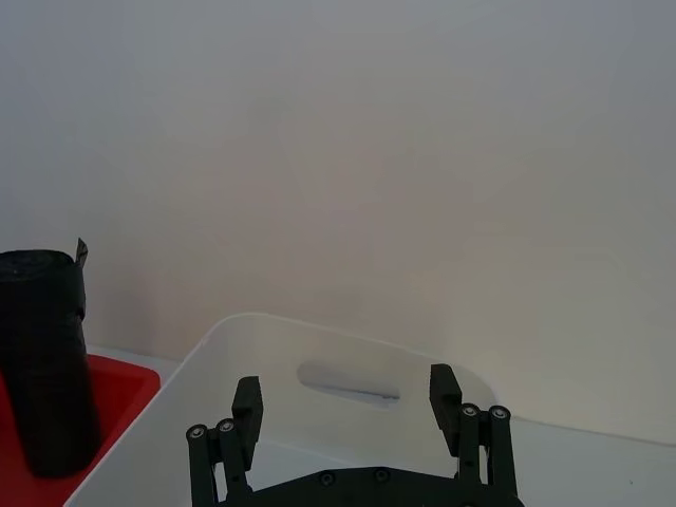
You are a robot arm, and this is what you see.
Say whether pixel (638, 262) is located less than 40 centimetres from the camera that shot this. yes
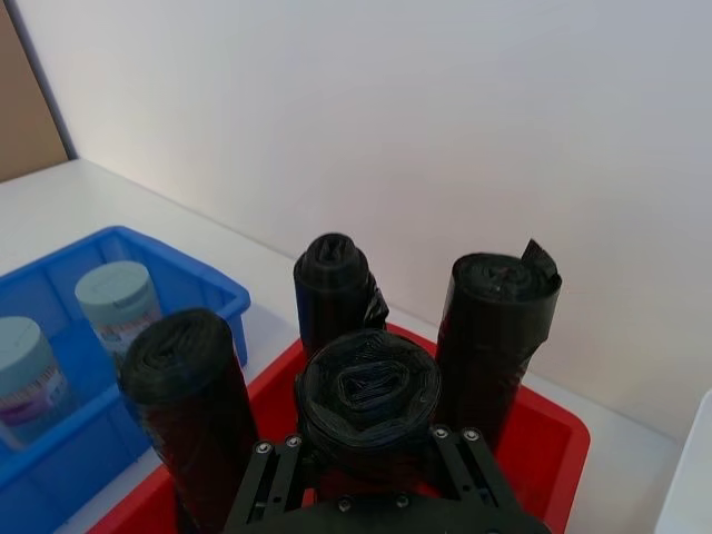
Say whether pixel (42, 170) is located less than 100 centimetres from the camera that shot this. yes
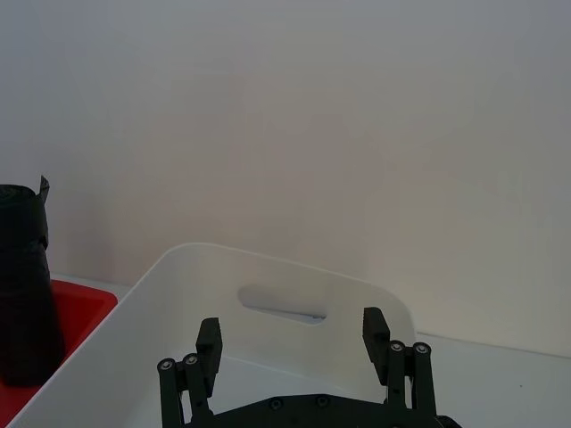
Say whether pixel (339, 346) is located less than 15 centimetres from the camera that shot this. no
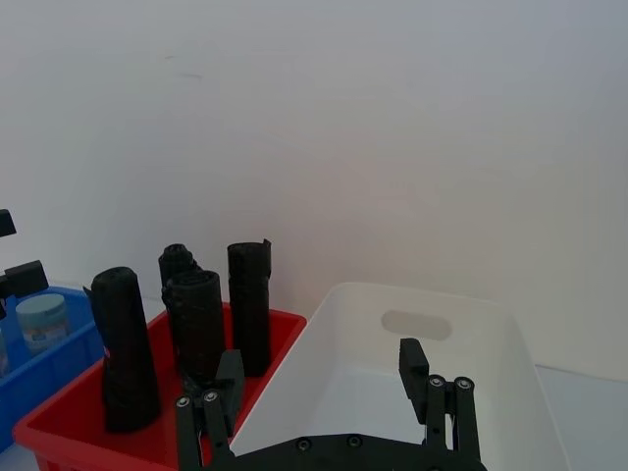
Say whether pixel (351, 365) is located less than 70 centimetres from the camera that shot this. yes
